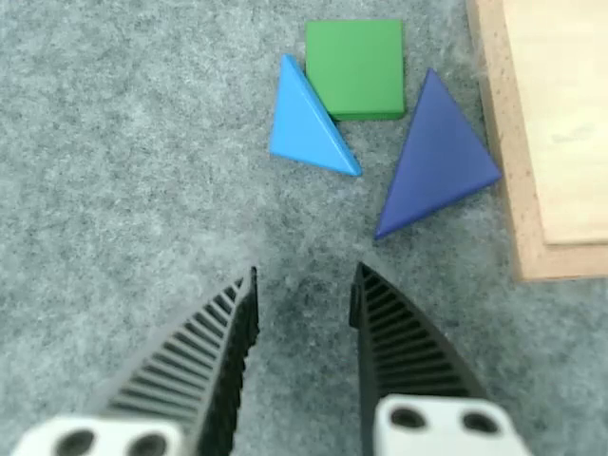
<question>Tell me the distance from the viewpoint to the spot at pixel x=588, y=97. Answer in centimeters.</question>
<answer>15.2 centimeters</answer>
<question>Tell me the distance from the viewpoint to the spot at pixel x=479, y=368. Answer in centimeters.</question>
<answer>14.2 centimeters</answer>
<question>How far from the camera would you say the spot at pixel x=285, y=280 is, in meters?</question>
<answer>0.150 meters</answer>
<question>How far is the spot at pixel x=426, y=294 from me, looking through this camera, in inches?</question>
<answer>5.8 inches</answer>
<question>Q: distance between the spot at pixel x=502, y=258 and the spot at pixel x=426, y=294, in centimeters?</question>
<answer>2.9 centimeters</answer>
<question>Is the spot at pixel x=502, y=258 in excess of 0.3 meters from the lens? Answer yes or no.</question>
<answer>No</answer>
